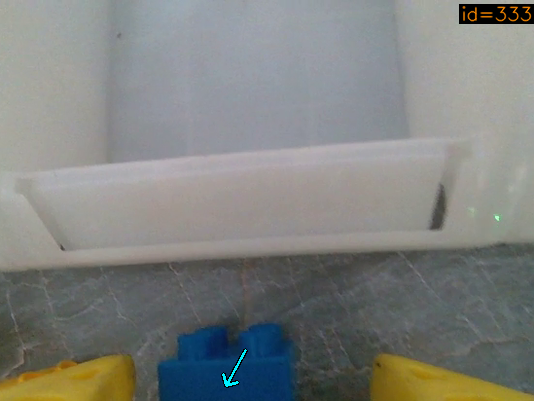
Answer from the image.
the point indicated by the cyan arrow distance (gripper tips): 0.009 m
